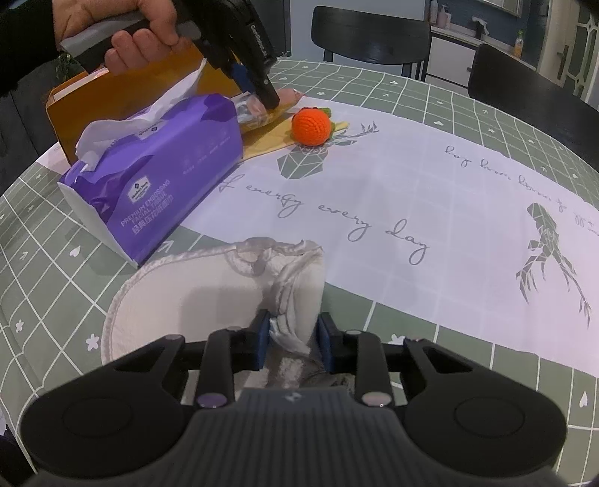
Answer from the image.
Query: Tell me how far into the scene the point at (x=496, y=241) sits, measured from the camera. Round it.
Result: I'd say 0.22 m.
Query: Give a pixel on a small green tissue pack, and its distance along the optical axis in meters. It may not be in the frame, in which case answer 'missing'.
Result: missing
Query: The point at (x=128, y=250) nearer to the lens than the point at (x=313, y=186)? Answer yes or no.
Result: Yes.
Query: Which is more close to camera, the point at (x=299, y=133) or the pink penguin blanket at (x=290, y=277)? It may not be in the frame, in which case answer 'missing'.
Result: missing
